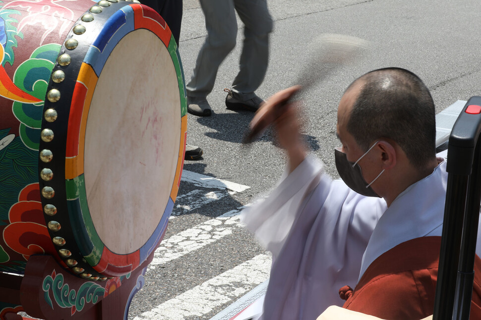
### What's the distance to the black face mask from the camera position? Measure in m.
1.93

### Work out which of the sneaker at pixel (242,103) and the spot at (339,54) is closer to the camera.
spot at (339,54)

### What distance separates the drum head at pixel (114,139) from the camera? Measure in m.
1.97

